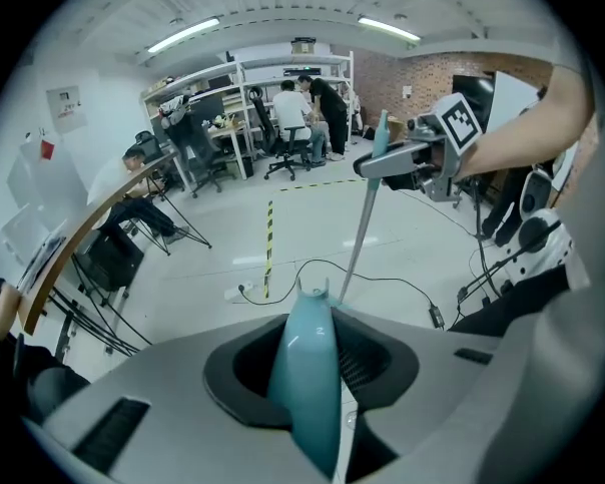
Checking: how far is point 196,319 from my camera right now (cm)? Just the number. 72.5
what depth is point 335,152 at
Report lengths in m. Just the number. 2.341
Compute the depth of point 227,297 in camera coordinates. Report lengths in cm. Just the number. 79.9
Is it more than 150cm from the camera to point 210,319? No
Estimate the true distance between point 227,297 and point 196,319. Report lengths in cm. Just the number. 23.7
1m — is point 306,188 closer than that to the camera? No
